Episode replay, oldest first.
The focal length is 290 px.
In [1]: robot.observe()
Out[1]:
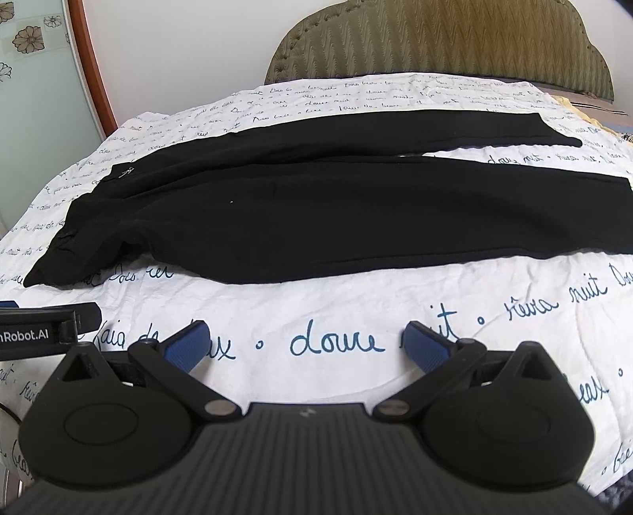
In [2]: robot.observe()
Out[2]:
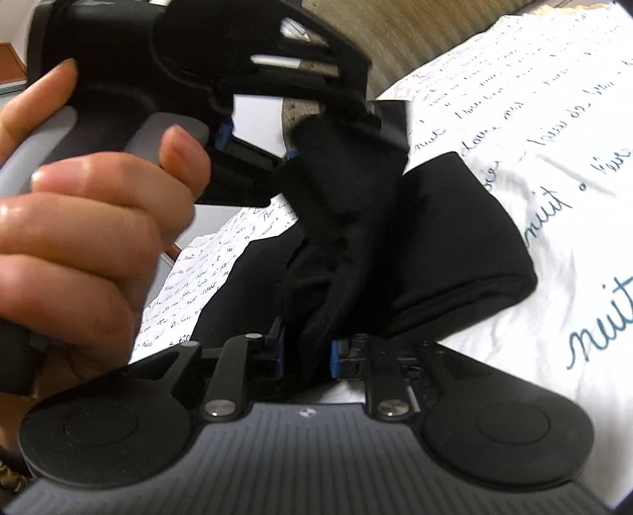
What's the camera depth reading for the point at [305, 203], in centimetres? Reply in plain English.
The camera is separated from the point at [305, 203] by 13.4 cm.
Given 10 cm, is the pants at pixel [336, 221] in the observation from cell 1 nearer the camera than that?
no
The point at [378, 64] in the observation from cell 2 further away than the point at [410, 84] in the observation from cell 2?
yes
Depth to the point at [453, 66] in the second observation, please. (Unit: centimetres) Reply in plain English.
The camera depth at the point at [453, 66] in the second observation is 46.6 cm.
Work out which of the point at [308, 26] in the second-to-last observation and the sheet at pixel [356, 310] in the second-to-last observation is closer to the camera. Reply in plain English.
The point at [308, 26] in the second-to-last observation and the sheet at pixel [356, 310] in the second-to-last observation differ in depth, and the closer of them is the sheet at pixel [356, 310] in the second-to-last observation.
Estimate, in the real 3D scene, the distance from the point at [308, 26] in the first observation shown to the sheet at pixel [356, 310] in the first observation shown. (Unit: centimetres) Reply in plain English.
A straight line from the point at [308, 26] in the first observation shown to the sheet at pixel [356, 310] in the first observation shown would be 108.2 cm long.
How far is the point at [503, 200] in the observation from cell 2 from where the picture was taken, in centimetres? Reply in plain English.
The estimated depth of the point at [503, 200] in the observation from cell 2 from the camera is 13.2 cm.
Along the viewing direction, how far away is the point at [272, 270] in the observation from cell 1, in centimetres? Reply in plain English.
The range from the camera to the point at [272, 270] in the observation from cell 1 is 17.6 cm.
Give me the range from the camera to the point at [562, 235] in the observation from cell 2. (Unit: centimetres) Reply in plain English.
The camera depth at the point at [562, 235] in the observation from cell 2 is 8.9 cm.
